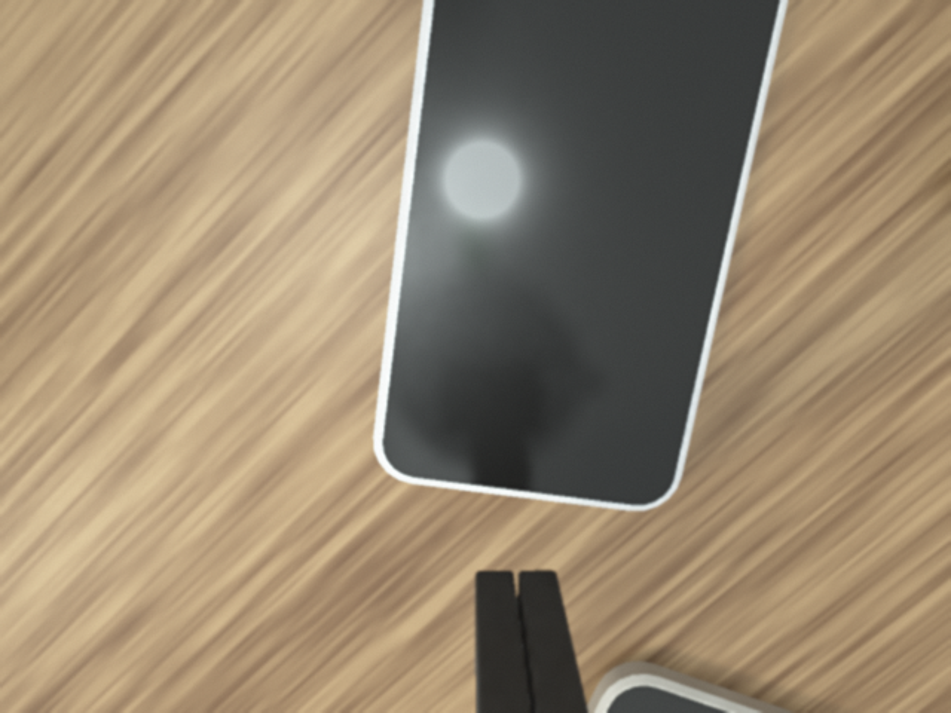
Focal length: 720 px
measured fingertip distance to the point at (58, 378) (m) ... 0.12
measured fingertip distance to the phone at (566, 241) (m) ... 0.08
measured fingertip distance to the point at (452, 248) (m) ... 0.07
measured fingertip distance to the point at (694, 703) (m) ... 0.07
